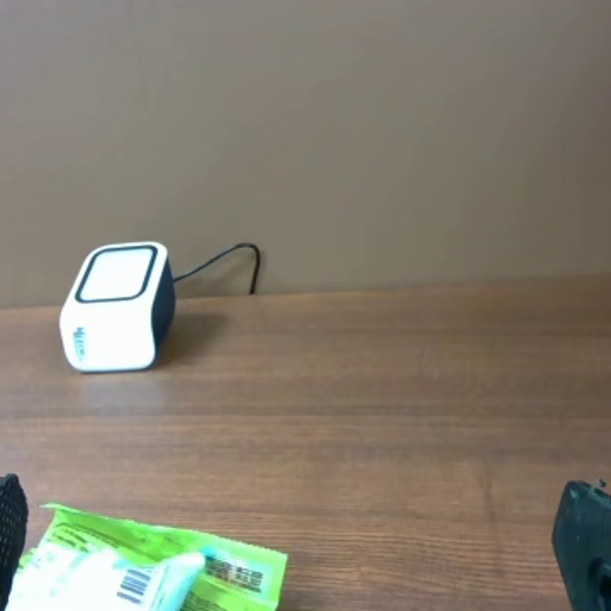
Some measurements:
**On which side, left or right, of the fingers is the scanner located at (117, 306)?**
left

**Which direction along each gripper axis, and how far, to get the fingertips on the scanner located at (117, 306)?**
6.3 in to the left; 5.4 in down; 15.0 in forward

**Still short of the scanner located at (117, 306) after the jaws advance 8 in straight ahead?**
yep

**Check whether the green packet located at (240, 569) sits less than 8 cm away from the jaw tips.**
nope

